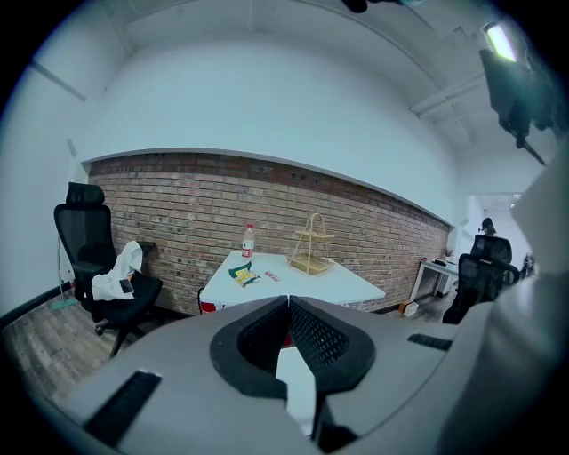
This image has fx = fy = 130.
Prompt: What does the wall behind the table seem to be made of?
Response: Brick, with a white upper part.

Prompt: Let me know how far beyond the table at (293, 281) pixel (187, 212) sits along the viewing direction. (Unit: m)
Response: 0.232

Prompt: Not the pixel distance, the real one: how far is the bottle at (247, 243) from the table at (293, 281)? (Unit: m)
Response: 0.327

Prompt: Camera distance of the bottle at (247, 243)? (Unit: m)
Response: 0.728

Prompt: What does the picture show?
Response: A wide-angle view past a black gripper of a room with a white table holding a bottle, a yellow and green packet and a two-tier stand, with black office chairs on either side.

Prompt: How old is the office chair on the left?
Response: Can't tell from the photo.

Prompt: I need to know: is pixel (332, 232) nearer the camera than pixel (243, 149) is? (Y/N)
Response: N

